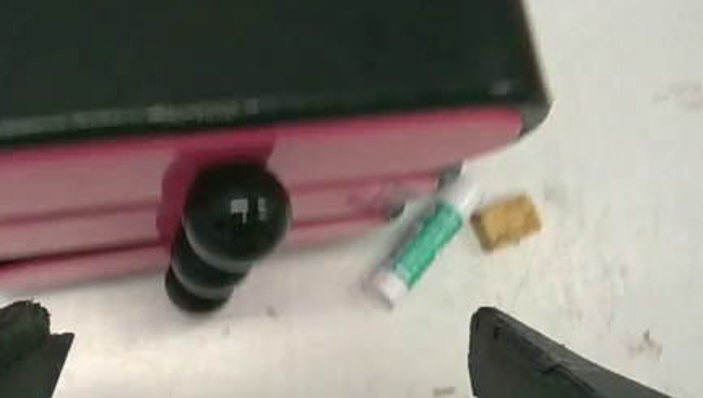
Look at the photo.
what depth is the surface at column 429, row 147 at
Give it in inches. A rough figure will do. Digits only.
9
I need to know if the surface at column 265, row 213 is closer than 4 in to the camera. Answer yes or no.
no
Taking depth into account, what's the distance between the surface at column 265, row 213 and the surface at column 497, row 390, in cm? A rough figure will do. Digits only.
9
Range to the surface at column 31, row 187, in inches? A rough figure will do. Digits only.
7
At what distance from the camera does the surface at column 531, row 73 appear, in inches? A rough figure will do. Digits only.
8
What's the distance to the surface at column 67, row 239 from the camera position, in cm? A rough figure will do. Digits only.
24
